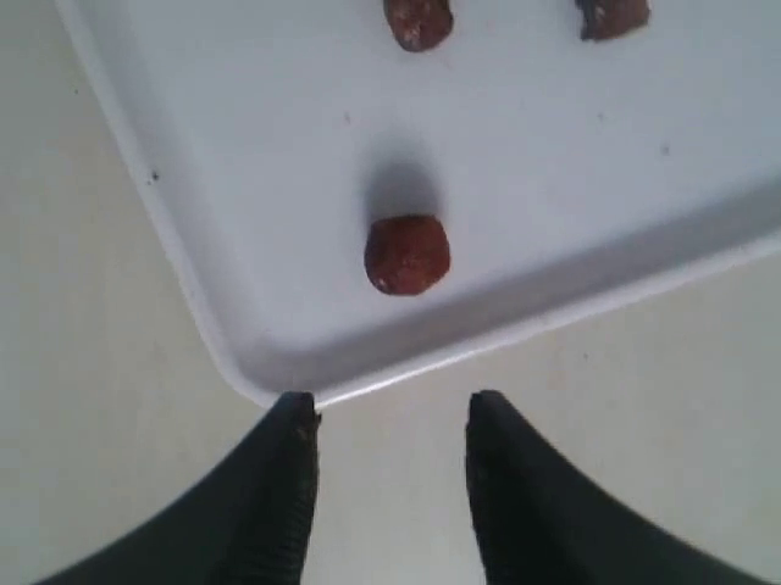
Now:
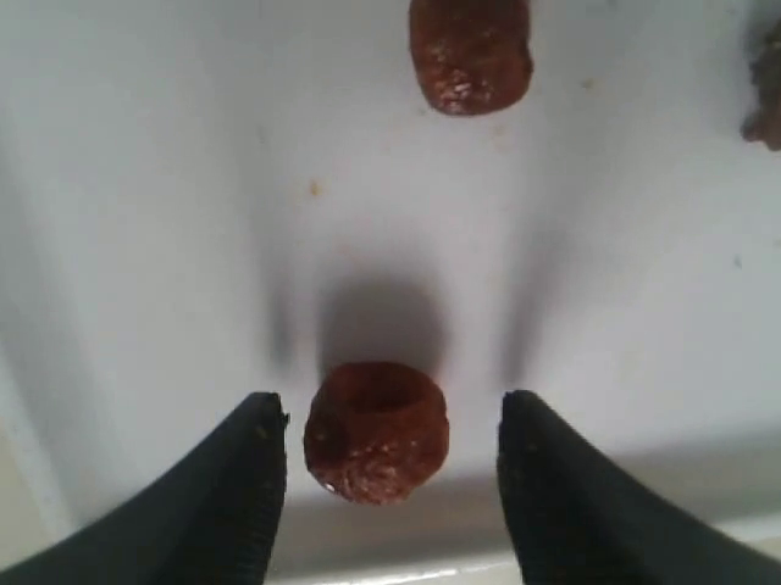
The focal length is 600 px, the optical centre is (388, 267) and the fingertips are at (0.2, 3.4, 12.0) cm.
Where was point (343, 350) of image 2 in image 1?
[381, 208]
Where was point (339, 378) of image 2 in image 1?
[381, 224]
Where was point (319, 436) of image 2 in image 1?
[372, 253]
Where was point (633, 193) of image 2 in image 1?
[528, 84]
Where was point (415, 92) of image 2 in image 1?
[393, 42]
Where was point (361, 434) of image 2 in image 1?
[397, 240]
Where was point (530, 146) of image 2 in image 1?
[464, 67]
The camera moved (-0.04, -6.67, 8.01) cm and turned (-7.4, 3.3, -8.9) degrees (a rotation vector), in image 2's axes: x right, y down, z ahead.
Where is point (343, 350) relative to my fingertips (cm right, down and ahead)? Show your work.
In image 1: (381, 208)
Lens distortion: small
Corrected for the turn = (381, 208) rotated by (7.4, -3.3, 8.9) degrees = (361, 125)
Parallax in y = 125 - 350 = -225 px
Pixels from centre = 125 - 267 = -142 px
Depth = (focal length · move down - pixels from centre · move ahead) / parallax = (600 · (-6.67) - (-142) · 8.01) / (-225) = (-4002 - (-1137.42)) / (-225) = -2864.58 / (-225) = 12.7 cm
Right of the camera = (x - centre x) · depth / focal length = (343 - 388) · 12.7 / 600 = -1.0 cm
Down from the camera = (y - centre y) · depth / focal length = (350 - 267) · 12.7 / 600 = 1.8 cm
From the fingertips = (right, down, depth) - fingertips = (-1.0, 1.8, 12.7) - (0.2, 3.4, 12.0) = (-1.2, -1.6, 0.7) cm
Between the fingers? maybe
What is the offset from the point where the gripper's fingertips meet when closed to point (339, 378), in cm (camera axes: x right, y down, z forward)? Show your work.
In image 1: (381, 224)
Lens distortion: small
Corrected for the turn = (381, 224) rotated by (7.4, -3.3, 8.9) degrees = (359, 142)
Parallax in y = 142 - 378 = -236 px
Pixels from centre = 142 - 267 = -125 px
Depth = (focal length · move down - pixels from centre · move ahead) / parallax = (600 · (-6.67) - (-125) · 8.01) / (-236) = (-4002 - (-1001.25)) / (-236) = -3000.75 / (-236) = 12.7 cm
Right of the camera = (x - centre x) · depth / focal length = (339 - 388) · 12.7 / 600 = -1.0 cm
Down from the camera = (y - centre y) · depth / focal length = (378 - 267) · 12.7 / 600 = 2.3 cm
From the fingertips = (right, down, depth) - fingertips = (-1.0, 2.3, 12.7) - (0.2, 3.4, 12.0) = (-1.2, -1.1, 0.7) cm
Between the fingers? maybe
